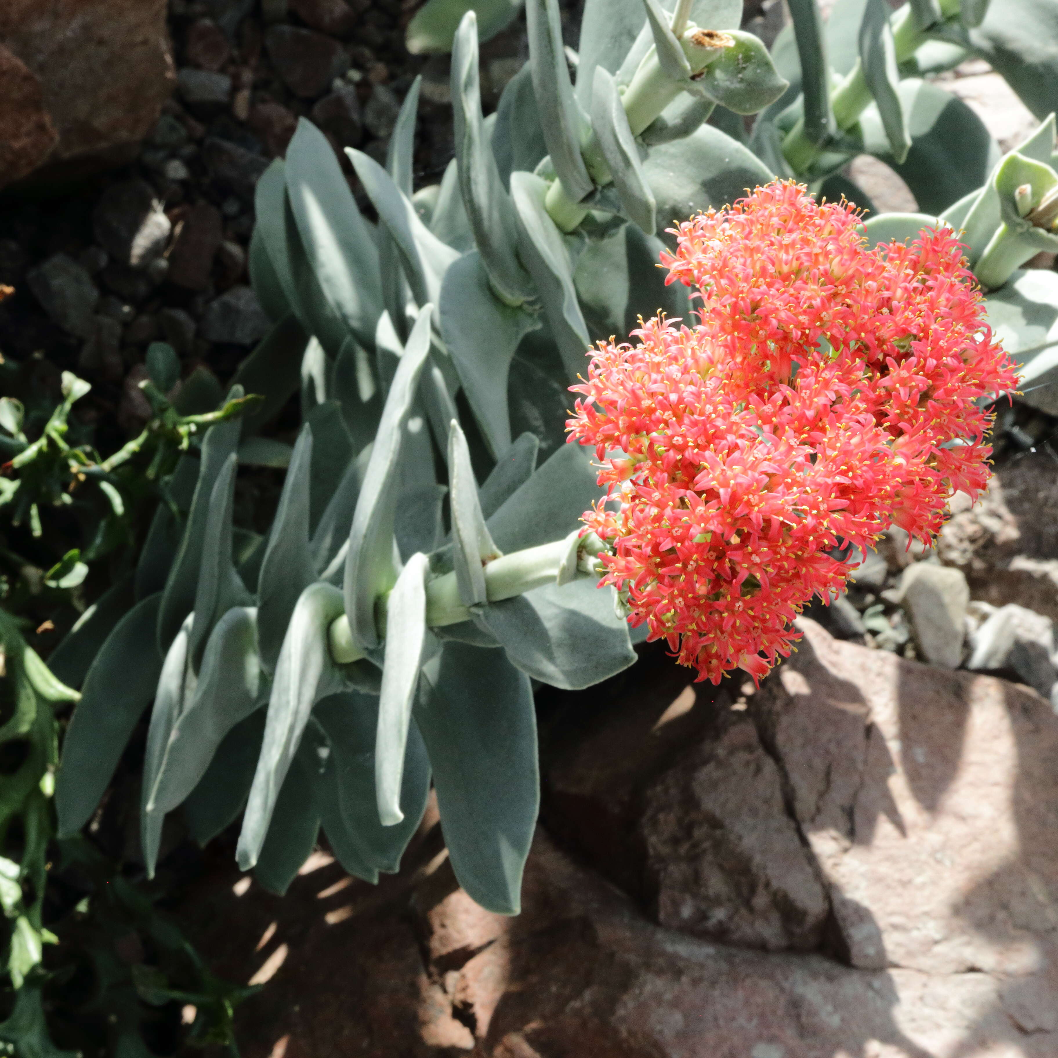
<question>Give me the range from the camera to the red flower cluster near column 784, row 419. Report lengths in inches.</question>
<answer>16.9 in</answer>
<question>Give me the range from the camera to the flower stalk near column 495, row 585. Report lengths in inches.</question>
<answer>18.9 in</answer>
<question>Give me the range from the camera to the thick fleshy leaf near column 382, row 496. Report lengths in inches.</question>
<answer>18.7 in</answer>
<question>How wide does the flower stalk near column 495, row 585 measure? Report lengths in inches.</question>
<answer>0.4 in</answer>
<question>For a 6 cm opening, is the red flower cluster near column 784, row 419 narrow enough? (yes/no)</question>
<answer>No</answer>
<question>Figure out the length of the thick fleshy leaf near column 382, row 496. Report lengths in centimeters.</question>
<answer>10.3 cm</answer>
